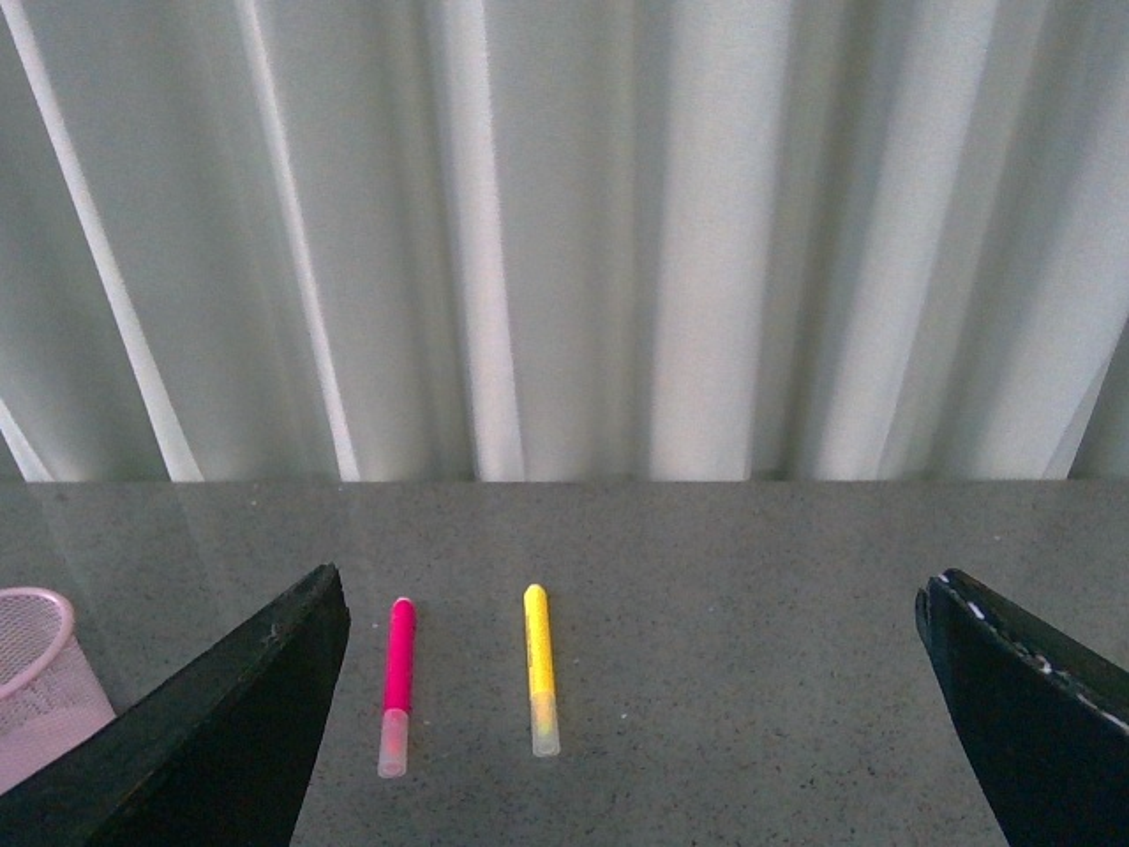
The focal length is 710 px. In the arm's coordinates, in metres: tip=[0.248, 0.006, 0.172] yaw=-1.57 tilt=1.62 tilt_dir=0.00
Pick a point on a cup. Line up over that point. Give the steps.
Cup: pixel (37, 678)
Spot straight below the gripper: below the image
Offset right in the image ~ -0.270 m
Offset up in the image ~ 0.166 m
Image right, in the arm's axes = (cos(yaw), sin(yaw)) = (cos(-1.57), sin(-1.57)) = (0.001, -1.000)
Image up, in the arm's axes = (-sin(yaw), cos(yaw)) = (1.000, 0.001)
Move = offset right * image right + offset up * image up = -0.270 * (0.001, -1.000) + 0.166 * (1.000, 0.001) = (0.166, 0.270) m
Target = tip + move = (0.248, 0.006) + (0.166, 0.270) = (0.414, 0.276) m
Length of the move = sqrt(0.166**2 + 0.270**2) = 0.317 m
Lined up before moving (within 0.02 m)? 0.317 >= 0.02, so no
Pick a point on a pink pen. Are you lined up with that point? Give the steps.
Pink pen: pixel (397, 671)
Spot straight below the gripper: below the image
Offset right in the image ~ -0.122 m
Offset up in the image ~ 0.244 m
Image right, in the arm's axes = (cos(yaw), sin(yaw)) = (cos(-1.57), sin(-1.57)) = (0.001, -1.000)
Image up, in the arm's axes = (-sin(yaw), cos(yaw)) = (1.000, 0.001)
Move = offset right * image right + offset up * image up = -0.122 * (0.001, -1.000) + 0.244 * (1.000, 0.001) = (0.244, 0.122) m
Target = tip + move = (0.248, 0.006) + (0.244, 0.122) = (0.492, 0.128) m
Length of the move = sqrt(0.244**2 + 0.122**2) = 0.273 m
Lined up (within 0.02 m)? 0.273 >= 0.02, so no
